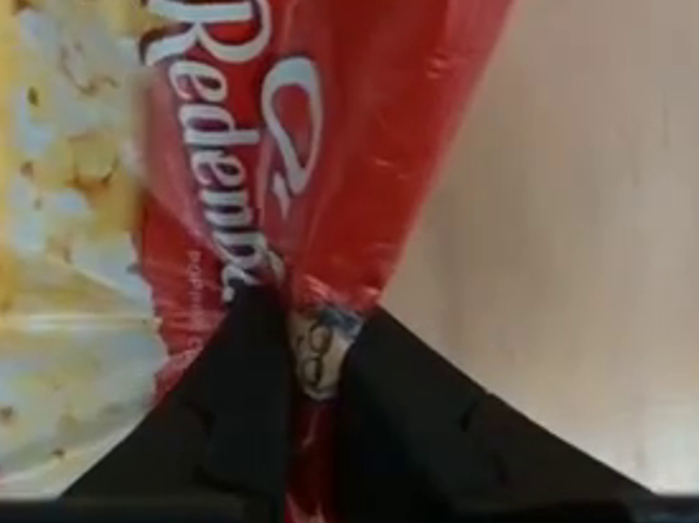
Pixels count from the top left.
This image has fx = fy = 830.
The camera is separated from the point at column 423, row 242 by 14.5 cm.
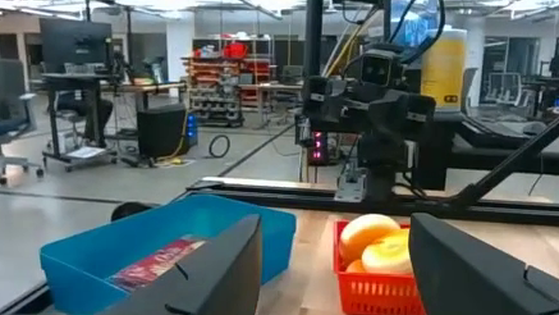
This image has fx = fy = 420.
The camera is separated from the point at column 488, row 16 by 437.8 cm.
